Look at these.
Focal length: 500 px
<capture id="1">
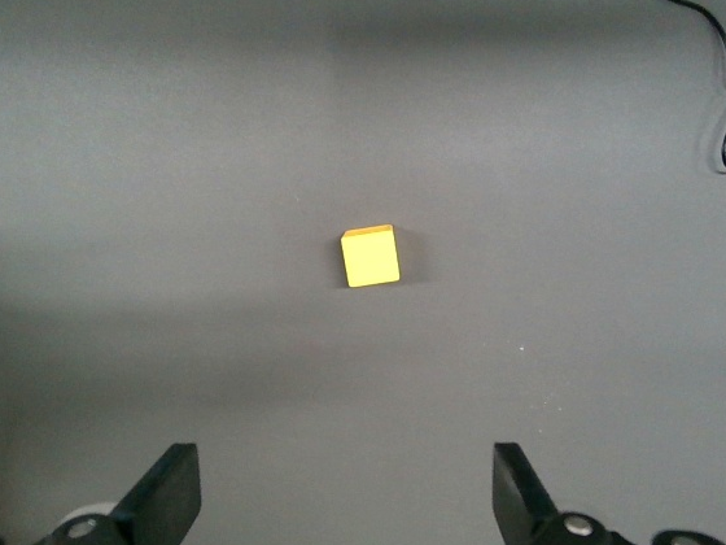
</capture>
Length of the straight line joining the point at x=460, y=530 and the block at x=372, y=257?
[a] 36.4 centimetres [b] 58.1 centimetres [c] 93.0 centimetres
[a]
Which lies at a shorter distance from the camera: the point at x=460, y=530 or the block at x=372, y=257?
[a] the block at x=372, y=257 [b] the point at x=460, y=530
[a]
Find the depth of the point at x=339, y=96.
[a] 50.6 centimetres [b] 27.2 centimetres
[a]
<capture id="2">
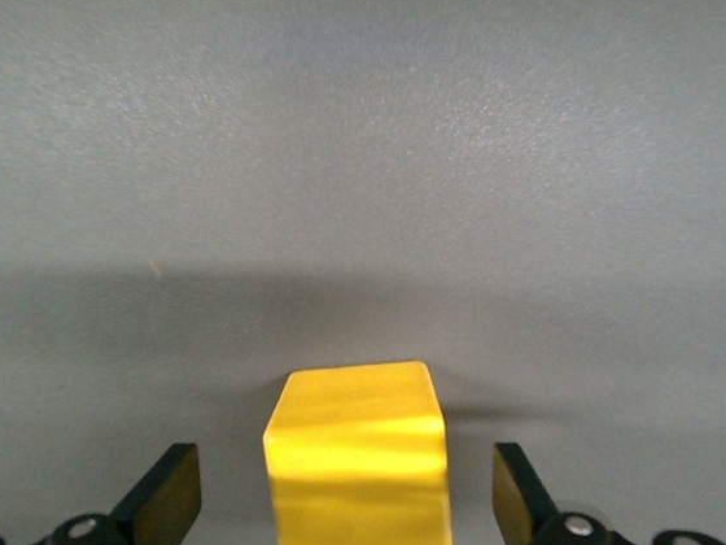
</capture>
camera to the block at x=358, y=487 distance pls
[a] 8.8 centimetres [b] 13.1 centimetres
[b]
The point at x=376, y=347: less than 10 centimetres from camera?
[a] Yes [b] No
[b]
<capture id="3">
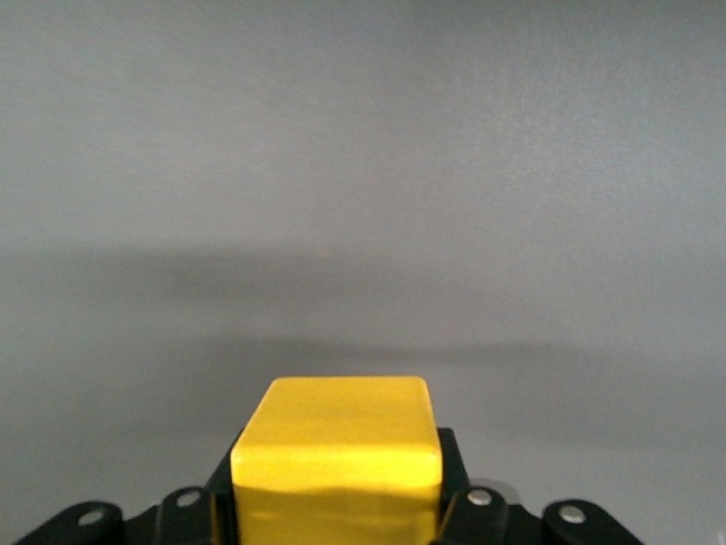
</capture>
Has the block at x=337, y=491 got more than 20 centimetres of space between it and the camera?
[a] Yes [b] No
[b]
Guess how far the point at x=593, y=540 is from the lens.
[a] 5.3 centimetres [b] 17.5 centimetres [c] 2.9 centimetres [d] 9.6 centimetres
[d]
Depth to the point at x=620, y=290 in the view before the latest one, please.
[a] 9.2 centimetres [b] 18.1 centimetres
[b]
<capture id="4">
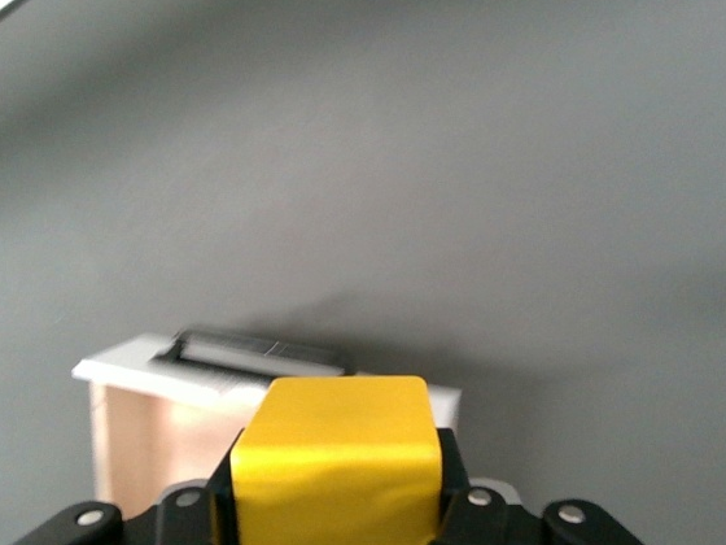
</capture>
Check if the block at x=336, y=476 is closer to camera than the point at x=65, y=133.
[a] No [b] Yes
[b]
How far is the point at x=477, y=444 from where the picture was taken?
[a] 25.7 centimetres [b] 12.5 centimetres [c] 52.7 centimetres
[c]
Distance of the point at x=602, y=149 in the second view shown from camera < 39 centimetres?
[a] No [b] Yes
[b]
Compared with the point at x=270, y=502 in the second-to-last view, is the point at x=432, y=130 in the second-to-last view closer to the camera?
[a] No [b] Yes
[a]
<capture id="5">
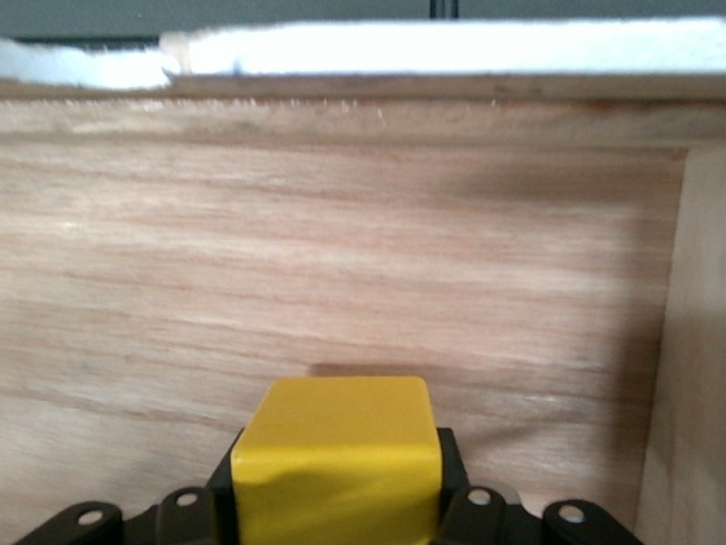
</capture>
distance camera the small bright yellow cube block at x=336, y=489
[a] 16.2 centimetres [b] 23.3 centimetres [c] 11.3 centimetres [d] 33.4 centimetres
[c]
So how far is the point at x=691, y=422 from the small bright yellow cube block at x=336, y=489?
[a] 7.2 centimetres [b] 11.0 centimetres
[b]
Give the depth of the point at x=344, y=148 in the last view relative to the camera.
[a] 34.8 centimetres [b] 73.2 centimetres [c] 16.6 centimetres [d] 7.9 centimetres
[c]
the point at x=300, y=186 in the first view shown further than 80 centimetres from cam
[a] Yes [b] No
[b]
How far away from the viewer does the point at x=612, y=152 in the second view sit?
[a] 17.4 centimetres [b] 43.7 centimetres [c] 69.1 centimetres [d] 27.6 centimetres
[a]
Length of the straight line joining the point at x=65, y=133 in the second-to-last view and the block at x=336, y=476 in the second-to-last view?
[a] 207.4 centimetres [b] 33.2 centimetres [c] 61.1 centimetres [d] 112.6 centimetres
[c]
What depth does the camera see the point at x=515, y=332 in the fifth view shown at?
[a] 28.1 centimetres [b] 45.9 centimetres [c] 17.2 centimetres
[c]
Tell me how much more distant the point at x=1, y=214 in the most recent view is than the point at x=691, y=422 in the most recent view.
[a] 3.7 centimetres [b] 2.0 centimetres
[a]
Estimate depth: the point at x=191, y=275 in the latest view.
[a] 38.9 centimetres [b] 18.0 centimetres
[b]
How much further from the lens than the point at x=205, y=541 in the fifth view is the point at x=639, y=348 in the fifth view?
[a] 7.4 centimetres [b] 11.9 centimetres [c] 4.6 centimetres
[a]
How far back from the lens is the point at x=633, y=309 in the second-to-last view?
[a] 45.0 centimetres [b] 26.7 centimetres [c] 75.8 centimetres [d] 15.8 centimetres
[a]
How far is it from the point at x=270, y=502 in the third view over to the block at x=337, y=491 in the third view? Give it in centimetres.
1.6 centimetres
